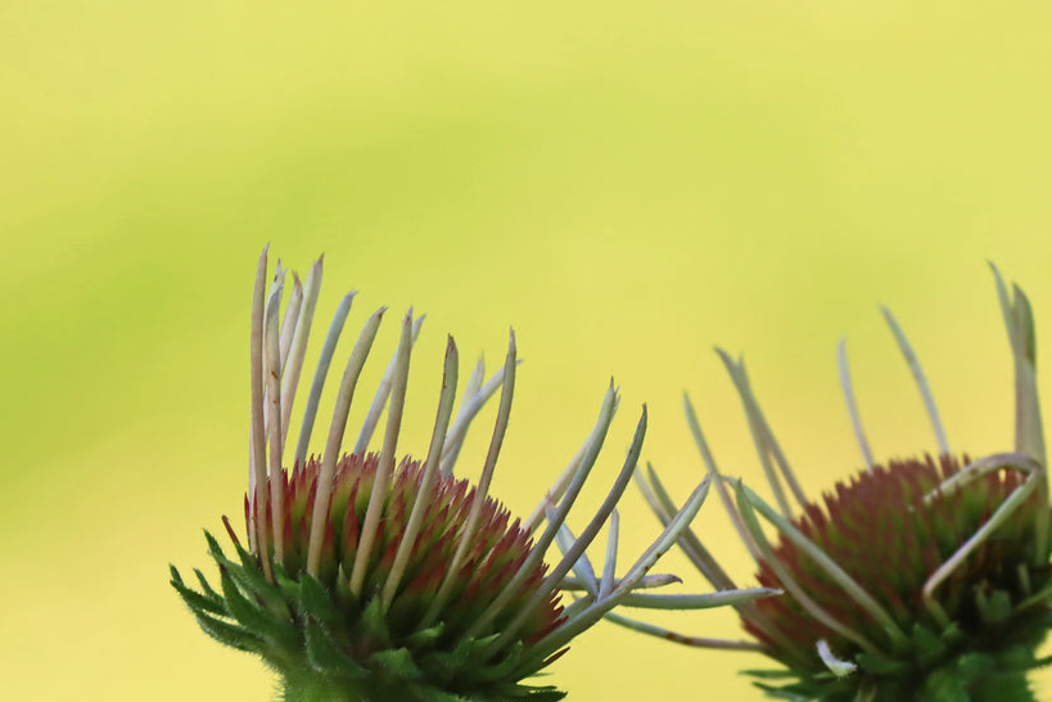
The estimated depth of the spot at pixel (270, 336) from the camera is 18 cm.
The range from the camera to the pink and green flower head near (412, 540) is 17 cm.
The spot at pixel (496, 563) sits 17 cm from the camera.
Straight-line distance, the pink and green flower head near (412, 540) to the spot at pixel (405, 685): 1 cm.
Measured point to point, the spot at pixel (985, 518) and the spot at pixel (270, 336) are 5 cm apart.
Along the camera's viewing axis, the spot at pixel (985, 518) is 19 cm out.
